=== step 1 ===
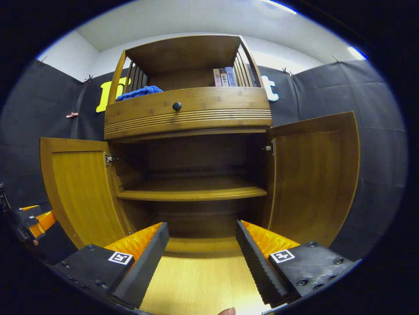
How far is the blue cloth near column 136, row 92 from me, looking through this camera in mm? 409
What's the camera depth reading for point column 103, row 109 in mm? 748
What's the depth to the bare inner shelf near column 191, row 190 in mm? 493
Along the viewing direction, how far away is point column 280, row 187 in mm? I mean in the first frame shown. 354
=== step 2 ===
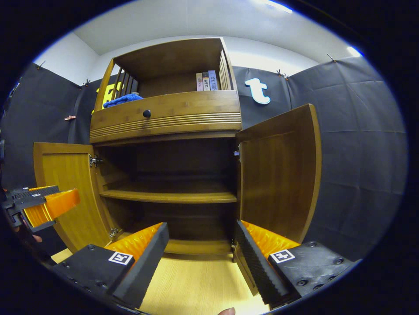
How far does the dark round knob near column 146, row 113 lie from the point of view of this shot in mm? 370
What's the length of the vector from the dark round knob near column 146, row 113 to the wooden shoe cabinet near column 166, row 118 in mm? 65
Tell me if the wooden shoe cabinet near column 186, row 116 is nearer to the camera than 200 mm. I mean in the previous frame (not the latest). No.
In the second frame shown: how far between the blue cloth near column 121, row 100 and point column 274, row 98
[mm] 1096
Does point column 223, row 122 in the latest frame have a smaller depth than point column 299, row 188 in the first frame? No.
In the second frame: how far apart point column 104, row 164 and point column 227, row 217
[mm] 737
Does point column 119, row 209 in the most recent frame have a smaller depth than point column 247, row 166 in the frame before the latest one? Yes.
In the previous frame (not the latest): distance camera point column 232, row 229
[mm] 619
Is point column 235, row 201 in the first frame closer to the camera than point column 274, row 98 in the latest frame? Yes.
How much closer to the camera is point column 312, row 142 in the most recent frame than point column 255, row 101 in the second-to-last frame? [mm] 258
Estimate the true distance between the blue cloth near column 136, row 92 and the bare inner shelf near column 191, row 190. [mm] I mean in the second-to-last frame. 457
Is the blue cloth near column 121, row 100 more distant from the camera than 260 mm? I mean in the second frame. Yes.
